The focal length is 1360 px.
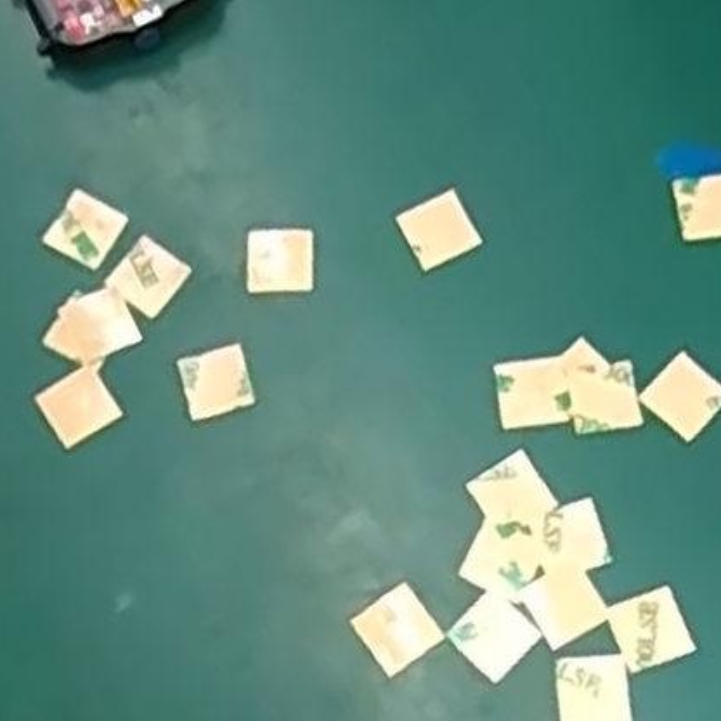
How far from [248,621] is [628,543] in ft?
0.282

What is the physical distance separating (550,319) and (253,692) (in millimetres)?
108

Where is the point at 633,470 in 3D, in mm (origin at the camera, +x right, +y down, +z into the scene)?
(61, 25, 306)

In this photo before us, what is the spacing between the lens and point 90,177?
1.098ft

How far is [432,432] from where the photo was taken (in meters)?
0.307

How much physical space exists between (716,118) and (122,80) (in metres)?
0.144

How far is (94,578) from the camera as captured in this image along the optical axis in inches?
11.73

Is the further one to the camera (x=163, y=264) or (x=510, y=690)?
(x=163, y=264)

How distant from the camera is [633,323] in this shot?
315 mm

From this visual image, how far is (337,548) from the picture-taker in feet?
0.979

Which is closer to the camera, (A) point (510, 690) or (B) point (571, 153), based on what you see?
(A) point (510, 690)

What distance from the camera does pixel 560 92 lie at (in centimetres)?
33.8

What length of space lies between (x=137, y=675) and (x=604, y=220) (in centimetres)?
15.1

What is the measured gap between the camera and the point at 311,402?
31.1 cm

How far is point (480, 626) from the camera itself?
0.965ft

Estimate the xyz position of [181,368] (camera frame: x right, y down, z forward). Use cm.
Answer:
(-4.2, 0.2, 31.4)

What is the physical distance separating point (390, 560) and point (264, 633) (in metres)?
0.032

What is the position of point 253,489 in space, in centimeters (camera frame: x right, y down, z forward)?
(-2.4, 2.9, 30.4)

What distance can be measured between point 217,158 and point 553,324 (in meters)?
0.090

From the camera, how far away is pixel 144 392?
1.031ft
